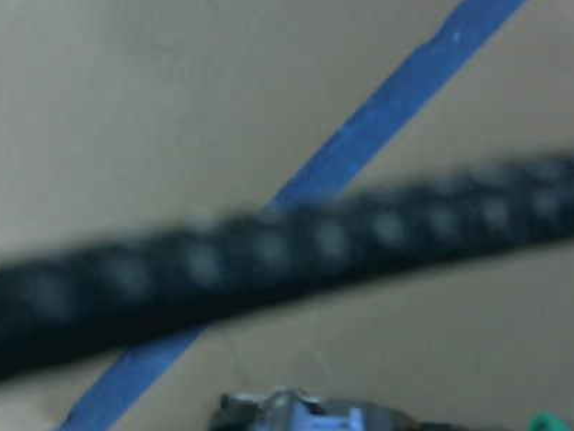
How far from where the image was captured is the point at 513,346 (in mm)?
155

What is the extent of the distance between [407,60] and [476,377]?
0.252 feet

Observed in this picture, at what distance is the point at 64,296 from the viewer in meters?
0.154

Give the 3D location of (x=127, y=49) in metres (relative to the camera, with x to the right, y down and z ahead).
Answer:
(-0.035, -0.036, 0.149)

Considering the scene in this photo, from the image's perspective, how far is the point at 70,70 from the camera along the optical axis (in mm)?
149

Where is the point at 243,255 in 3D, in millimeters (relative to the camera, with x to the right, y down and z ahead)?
(-10, 9, 153)

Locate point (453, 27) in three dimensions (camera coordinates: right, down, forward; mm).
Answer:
(37, -42, 146)

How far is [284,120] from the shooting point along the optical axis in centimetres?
15.0

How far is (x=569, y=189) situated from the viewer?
0.492 feet

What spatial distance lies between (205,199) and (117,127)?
0.99 inches

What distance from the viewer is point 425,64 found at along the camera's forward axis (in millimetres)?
147

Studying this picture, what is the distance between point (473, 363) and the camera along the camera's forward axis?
0.156 meters

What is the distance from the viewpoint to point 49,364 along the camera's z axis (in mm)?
157

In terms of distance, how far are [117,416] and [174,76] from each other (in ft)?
0.265

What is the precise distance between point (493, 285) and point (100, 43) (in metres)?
0.105

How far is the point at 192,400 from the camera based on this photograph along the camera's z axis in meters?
0.158

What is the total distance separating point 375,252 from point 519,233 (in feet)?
0.111

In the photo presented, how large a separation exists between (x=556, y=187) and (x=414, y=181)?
0.033 meters
